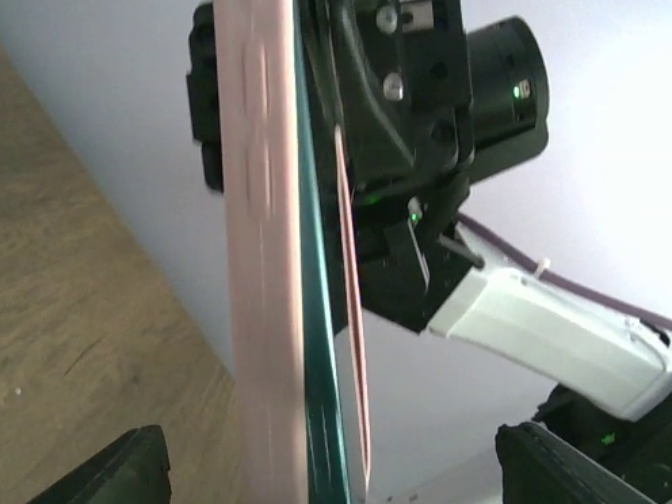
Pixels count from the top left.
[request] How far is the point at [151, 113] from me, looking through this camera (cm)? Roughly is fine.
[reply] 68 cm
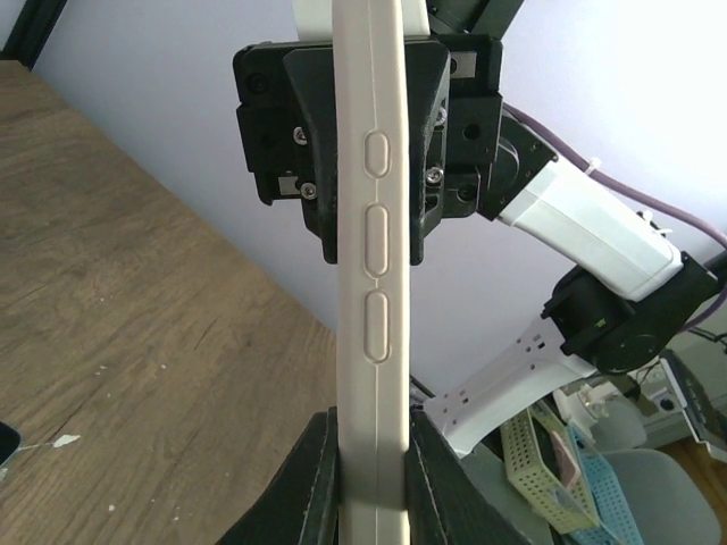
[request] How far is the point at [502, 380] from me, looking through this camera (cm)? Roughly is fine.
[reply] 47 cm
